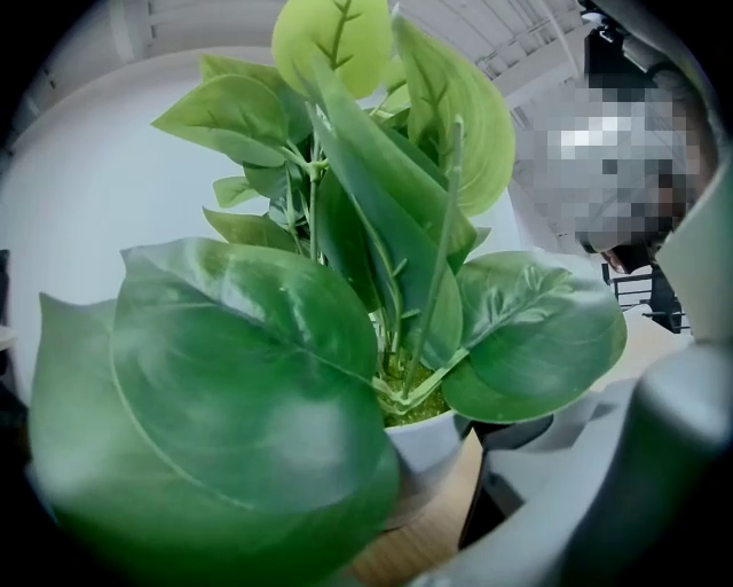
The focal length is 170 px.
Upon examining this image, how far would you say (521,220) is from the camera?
1.77 metres

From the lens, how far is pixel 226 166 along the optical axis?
19.53 inches
